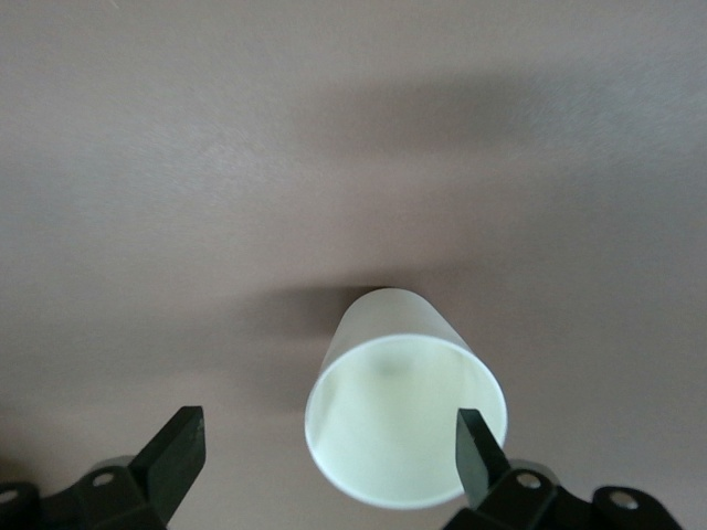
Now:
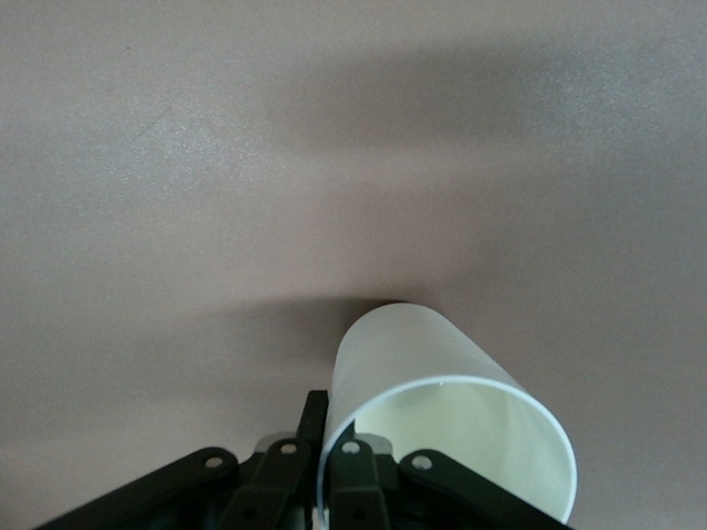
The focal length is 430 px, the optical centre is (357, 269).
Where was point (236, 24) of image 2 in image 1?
[275, 70]
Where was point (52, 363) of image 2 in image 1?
[117, 340]
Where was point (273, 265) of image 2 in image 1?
[300, 259]
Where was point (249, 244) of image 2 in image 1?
[280, 242]
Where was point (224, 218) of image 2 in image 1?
[261, 220]
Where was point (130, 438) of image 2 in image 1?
[178, 405]
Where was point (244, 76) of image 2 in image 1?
[280, 109]
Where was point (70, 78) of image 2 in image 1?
[145, 112]
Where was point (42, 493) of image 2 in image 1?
[103, 451]
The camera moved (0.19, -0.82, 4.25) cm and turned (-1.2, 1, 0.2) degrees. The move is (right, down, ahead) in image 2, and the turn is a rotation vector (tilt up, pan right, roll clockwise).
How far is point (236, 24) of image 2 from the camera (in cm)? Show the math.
In image 1: (275, 70)
Lens distortion: small
Corrected for the turn = (275, 70) rotated by (1.2, -1, -0.2) degrees = (266, 59)
Shift in y = 59 - 24 = 35 px
Pixels from centre = 59 - 269 = -210 px
Depth = (focal length · move down - pixels from centre · move ahead) / shift = (430 · (-0.82) - (-210) · 4.25) / 35 = (-352.6 - (-892.5)) / 35 = 539.9 / 35 = 15.4 cm
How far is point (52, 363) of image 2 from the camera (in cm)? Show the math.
In image 1: (117, 340)
Lens distortion: small
Corrected for the turn = (117, 340) rotated by (1.2, -1, -0.2) degrees = (108, 332)
Shift in x = 108 - 52 = 56 px
Pixels from centre = 108 - 357 = -249 px
Depth = (focal length · move right - pixels from centre · move ahead) / shift = (430 · 0.19 - (-249) · 4.25) / 56 = (81.7 - (-1058.25)) / 56 = 1139.95 / 56 = 20.4 cm
